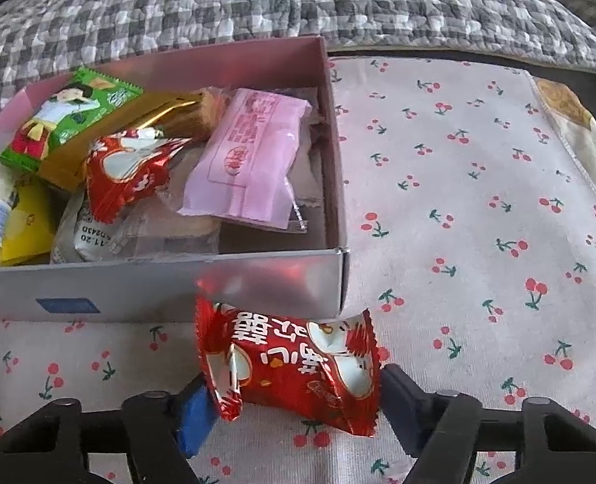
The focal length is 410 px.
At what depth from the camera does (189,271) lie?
150mm

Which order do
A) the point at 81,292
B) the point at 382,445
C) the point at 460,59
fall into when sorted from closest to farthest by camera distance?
the point at 382,445 < the point at 81,292 < the point at 460,59

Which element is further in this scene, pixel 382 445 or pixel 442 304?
pixel 442 304

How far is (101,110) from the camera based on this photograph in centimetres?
24.0

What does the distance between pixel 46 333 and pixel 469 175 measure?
250 mm

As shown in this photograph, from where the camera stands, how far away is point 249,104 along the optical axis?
0.185 metres

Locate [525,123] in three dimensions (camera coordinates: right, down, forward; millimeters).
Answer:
(167, -91, 267)

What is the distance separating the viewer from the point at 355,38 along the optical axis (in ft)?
0.988

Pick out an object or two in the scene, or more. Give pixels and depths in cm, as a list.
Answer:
- red packet (294, 369): 13.7 cm
- open snack box (134, 288): 15.9 cm

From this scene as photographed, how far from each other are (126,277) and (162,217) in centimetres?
2.8

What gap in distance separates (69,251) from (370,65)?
0.252 metres

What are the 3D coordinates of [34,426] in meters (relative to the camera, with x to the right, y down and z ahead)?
(-0.057, 0.038, 0.070)

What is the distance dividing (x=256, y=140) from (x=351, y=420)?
0.363ft

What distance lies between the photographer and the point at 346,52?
315mm

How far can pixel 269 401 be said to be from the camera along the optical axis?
0.141 metres

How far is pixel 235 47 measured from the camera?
0.891 feet

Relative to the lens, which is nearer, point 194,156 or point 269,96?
point 194,156

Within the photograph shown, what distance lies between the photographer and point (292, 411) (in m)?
0.152
